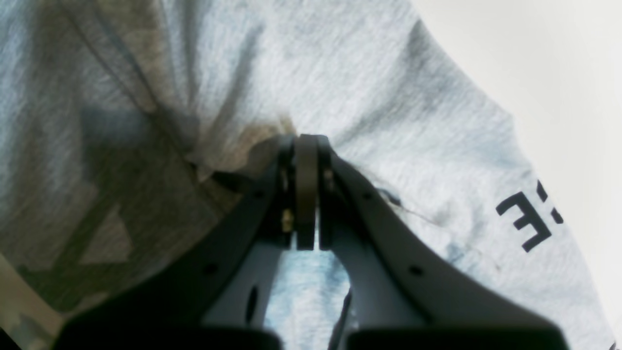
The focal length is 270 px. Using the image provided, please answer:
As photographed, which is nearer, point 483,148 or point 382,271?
point 382,271

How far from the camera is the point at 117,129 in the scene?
0.116 meters

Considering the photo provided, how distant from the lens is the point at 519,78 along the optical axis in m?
0.144

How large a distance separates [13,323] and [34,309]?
0.040 ft

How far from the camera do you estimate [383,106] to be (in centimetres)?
13.2

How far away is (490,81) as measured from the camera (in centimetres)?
14.1

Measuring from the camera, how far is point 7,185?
0.114 metres

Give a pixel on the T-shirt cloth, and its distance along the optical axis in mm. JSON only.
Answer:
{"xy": [388, 97], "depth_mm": 132}

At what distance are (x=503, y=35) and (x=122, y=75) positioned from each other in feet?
0.609

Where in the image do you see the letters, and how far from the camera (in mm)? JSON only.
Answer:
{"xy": [526, 218], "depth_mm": 160}

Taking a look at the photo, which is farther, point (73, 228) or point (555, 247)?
point (555, 247)

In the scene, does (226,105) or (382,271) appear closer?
(382,271)

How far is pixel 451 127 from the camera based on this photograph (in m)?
0.138

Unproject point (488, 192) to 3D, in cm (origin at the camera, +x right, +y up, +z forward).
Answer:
(10.1, -1.0, 15.3)

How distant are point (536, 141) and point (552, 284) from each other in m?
0.097

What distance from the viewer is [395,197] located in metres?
0.144

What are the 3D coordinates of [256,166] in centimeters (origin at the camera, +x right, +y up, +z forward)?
(-2.6, 0.4, 12.7)

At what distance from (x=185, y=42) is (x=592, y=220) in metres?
0.256

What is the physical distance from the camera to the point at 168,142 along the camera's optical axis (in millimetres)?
120
